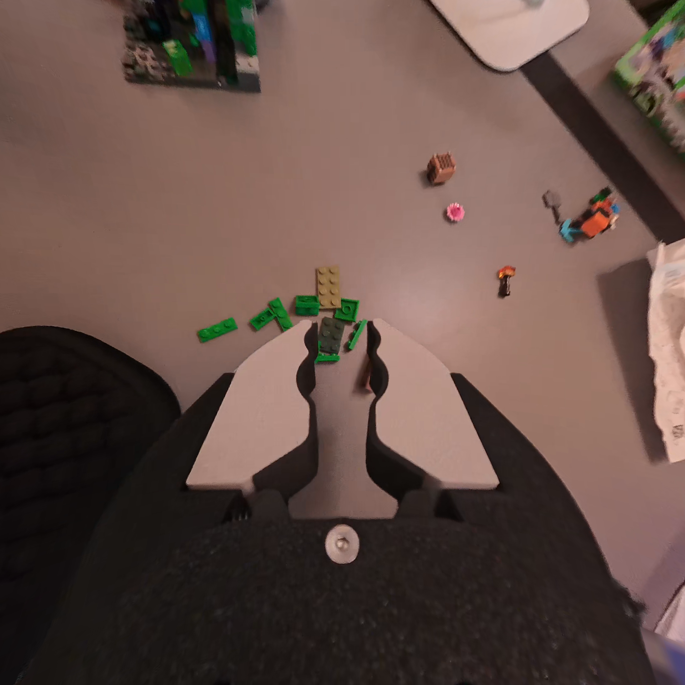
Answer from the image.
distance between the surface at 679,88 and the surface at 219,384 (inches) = 19
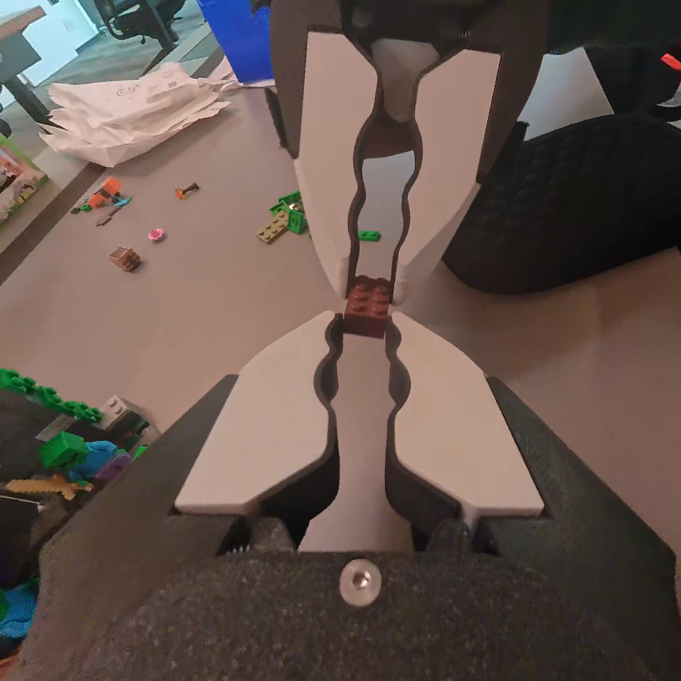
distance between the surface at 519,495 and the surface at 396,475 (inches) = 1
